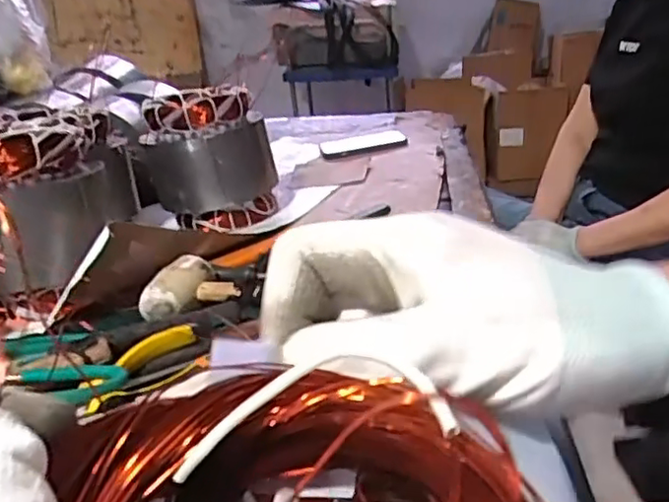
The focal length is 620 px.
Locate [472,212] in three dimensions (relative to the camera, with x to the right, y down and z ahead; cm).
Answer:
(17.9, -4.9, 78.9)

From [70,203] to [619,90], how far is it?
2.895 feet

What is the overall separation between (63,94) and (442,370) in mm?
1111

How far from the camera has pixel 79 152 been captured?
2.105 ft

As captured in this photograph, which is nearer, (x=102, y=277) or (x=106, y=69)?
(x=102, y=277)

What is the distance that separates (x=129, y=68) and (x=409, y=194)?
748 mm

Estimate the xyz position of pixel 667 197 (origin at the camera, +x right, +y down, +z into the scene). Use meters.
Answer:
(0.494, -0.080, 0.870)

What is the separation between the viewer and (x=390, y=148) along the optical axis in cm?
110.2

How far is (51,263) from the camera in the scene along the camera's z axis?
25.03 inches

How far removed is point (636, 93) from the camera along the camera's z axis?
3.350 ft

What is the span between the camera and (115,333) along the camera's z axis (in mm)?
507

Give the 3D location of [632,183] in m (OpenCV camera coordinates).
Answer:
(0.526, -0.119, 1.046)

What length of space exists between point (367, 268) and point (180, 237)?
19.48 inches

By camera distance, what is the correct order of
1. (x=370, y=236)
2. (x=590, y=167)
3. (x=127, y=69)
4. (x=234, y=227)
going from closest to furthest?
(x=370, y=236), (x=234, y=227), (x=590, y=167), (x=127, y=69)

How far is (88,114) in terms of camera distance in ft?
2.564

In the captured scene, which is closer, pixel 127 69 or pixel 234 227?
pixel 234 227

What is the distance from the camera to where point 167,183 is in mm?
880

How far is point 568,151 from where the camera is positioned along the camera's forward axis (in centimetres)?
120.7

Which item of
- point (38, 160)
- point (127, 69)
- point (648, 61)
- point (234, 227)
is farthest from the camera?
point (127, 69)

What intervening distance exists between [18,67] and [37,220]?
655 mm

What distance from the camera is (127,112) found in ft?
3.226

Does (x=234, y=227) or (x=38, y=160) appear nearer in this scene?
(x=38, y=160)

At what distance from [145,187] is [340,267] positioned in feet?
2.584
